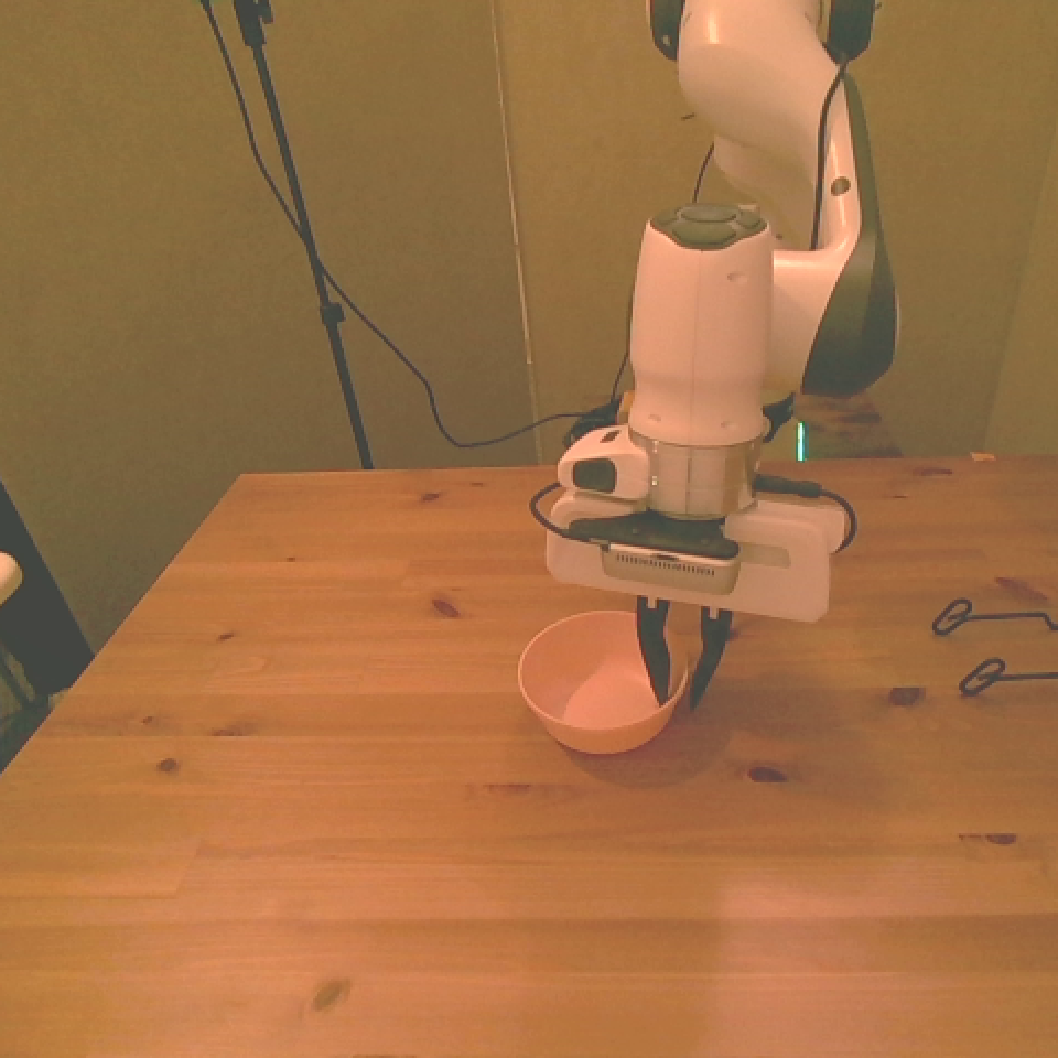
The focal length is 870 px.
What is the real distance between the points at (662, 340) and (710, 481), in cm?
9.1
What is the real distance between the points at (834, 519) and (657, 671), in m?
0.17
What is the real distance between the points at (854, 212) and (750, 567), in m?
0.26
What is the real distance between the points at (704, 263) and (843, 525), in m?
0.19
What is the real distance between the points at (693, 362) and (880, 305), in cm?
14.6
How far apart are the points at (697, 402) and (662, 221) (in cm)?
10.6
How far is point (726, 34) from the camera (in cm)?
64.2
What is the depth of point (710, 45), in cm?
64.7
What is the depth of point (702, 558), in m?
0.59
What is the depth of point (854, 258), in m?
0.58
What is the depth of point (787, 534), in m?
0.56
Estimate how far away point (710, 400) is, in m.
0.52
